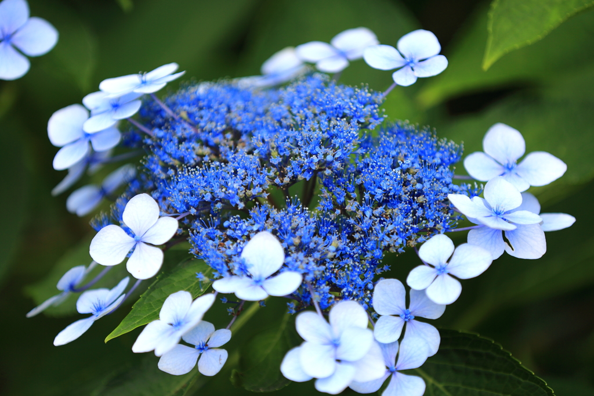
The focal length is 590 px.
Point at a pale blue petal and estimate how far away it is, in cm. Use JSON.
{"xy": [35, 38], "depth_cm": 23.3}
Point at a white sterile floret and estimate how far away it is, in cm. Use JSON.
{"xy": [335, 349], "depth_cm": 16.3}
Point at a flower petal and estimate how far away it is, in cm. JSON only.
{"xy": [540, 168], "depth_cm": 20.9}
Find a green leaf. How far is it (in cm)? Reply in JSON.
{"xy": [163, 291], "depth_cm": 18.2}
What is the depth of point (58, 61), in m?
0.267
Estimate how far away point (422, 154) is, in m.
0.202
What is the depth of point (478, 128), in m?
0.284
